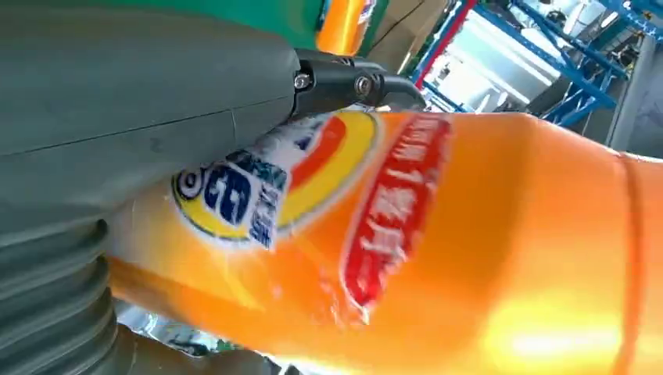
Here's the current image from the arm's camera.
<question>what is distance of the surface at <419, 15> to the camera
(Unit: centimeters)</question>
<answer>around 85.5 centimeters</answer>
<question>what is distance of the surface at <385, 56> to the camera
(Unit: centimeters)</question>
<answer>around 89.6 centimeters</answer>
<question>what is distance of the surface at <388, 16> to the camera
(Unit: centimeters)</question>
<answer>around 85.3 centimeters</answer>
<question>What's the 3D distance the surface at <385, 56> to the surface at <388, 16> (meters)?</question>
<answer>around 0.098 meters</answer>
